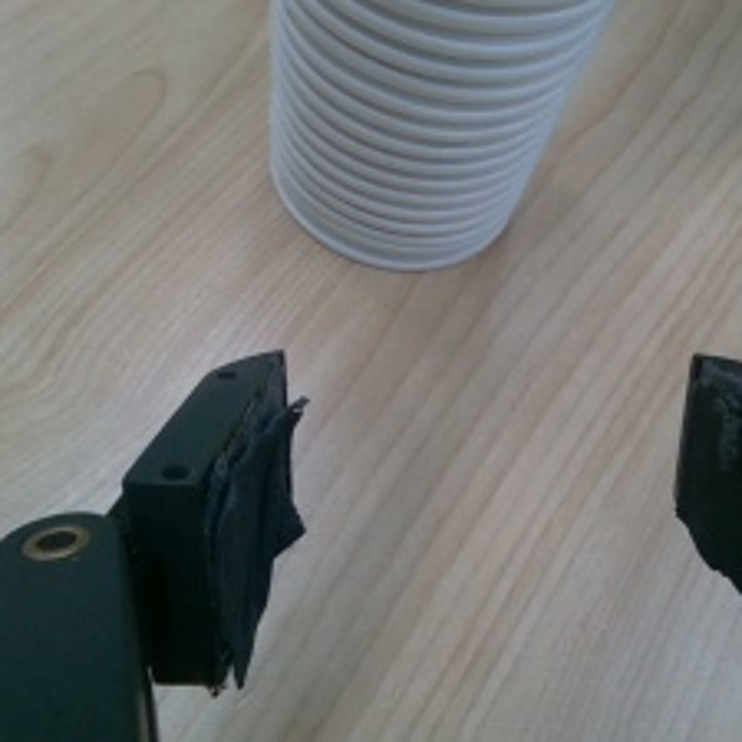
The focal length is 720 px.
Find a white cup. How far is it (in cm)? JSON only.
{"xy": [423, 87], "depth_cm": 14.0}
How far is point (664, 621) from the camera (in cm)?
16.7
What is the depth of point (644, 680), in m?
0.161
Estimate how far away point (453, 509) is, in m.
0.169
